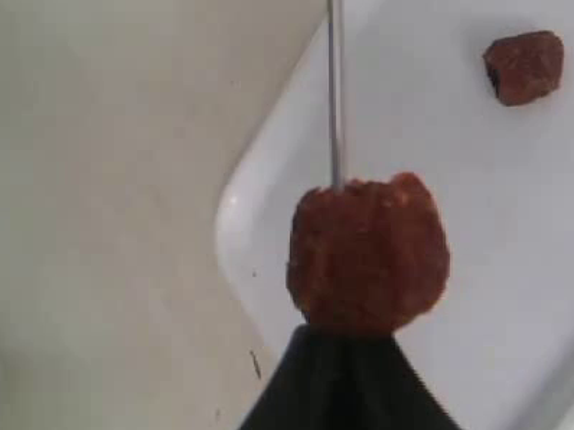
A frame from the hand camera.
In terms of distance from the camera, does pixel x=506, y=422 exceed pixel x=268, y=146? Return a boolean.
false
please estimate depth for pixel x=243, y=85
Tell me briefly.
Its depth is about 36.6 centimetres.
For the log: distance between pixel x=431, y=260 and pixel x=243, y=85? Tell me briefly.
Looks like 27.0 centimetres.
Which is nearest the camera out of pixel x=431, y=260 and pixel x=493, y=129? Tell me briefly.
Pixel x=431, y=260 is nearer.
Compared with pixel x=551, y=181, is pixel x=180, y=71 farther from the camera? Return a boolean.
true
